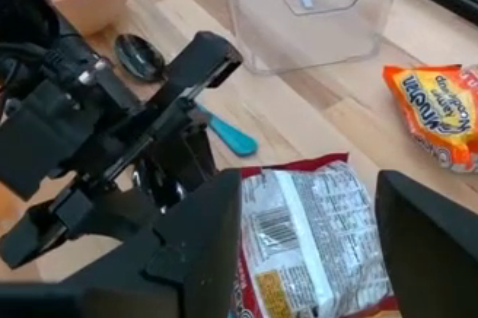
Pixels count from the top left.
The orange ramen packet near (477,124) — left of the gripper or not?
No
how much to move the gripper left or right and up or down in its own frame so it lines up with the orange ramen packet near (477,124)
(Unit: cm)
15.2 centimetres right, 8.4 centimetres down
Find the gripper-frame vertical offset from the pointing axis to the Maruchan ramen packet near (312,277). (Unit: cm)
14.4 centimetres down
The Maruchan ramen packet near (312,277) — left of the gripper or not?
No
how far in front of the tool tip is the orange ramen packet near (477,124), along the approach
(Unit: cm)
24.0 centimetres
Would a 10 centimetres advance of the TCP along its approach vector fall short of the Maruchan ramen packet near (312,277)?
Yes
